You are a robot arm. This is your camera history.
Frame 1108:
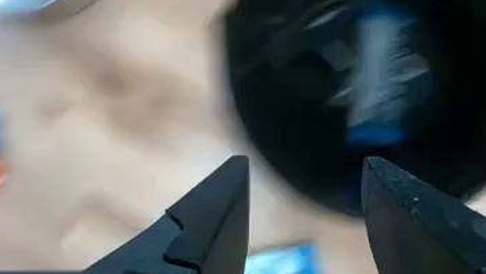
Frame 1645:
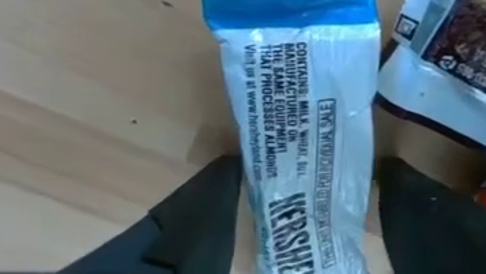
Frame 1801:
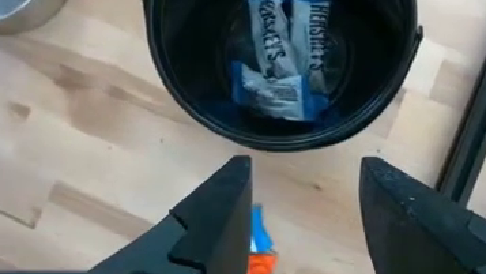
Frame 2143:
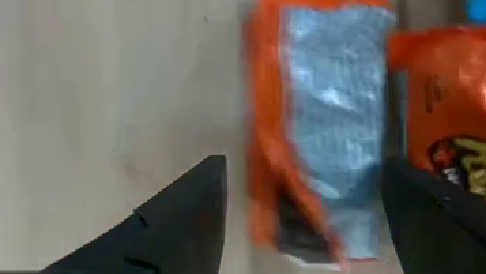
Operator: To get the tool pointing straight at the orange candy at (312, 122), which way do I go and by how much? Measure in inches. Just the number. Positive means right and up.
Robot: [-0.1, 0.6]
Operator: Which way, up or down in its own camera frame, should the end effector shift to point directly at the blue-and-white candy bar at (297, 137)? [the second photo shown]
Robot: up
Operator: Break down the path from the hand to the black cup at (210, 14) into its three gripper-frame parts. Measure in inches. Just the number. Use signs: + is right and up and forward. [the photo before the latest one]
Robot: [-2.4, 0.2, 9.4]
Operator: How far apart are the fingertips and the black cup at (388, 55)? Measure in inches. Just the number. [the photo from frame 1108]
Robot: 7.8
